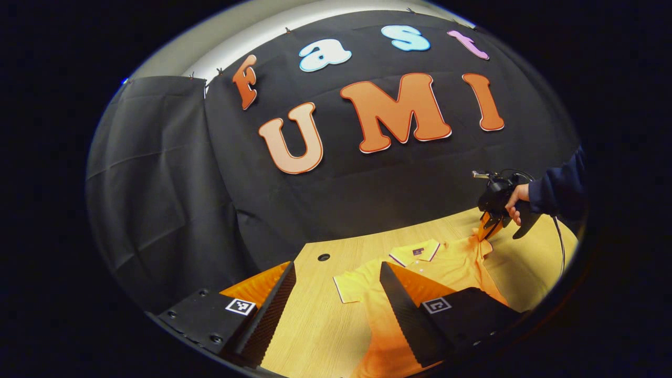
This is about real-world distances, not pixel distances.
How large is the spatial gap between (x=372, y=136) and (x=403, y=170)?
0.197 m

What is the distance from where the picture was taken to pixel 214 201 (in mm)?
655

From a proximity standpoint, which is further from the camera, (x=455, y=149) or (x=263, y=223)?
(x=263, y=223)

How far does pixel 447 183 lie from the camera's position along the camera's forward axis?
0.600 m

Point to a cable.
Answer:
(562, 244)

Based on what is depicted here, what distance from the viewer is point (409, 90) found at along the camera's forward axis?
481mm

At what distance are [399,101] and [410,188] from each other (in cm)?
40.7

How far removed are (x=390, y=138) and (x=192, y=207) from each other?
90.8 cm

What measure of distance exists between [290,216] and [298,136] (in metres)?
0.443

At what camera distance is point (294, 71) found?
0.554 m

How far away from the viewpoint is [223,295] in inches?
2.63

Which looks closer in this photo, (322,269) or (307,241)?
(322,269)

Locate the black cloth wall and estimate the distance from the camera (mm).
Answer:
[210,184], 650 mm

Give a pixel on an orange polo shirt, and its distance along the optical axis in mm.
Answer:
(451,265), 374 mm

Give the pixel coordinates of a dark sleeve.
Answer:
[556, 191]

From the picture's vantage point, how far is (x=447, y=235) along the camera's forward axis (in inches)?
21.15

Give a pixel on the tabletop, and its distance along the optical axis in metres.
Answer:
(324, 257), 0.676 metres

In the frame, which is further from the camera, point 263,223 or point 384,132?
point 263,223

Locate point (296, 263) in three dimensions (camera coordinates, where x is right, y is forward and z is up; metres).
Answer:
(-0.171, 0.674, -0.357)

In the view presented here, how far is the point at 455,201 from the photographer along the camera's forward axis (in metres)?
0.622

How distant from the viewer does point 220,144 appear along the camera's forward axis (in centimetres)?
72.1

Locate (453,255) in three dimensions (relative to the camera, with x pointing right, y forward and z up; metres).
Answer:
(0.387, 0.410, -0.235)
